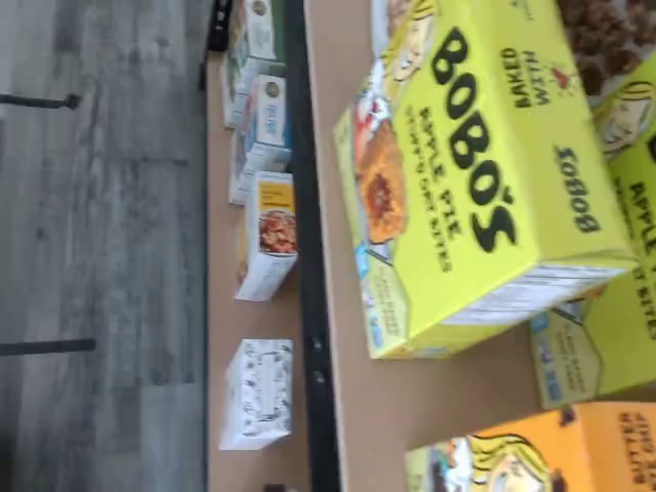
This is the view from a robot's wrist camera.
**Question:** Find a green box. Give the pixel, then the depth in cm.
**Answer:** (482, 174), 25 centimetres

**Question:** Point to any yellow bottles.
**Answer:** no yellow bottles in this image

**Question:** I'd like the distance from the camera to point (478, 137). Roughly is fine.
**Answer:** 25 centimetres

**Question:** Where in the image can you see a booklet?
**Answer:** not found

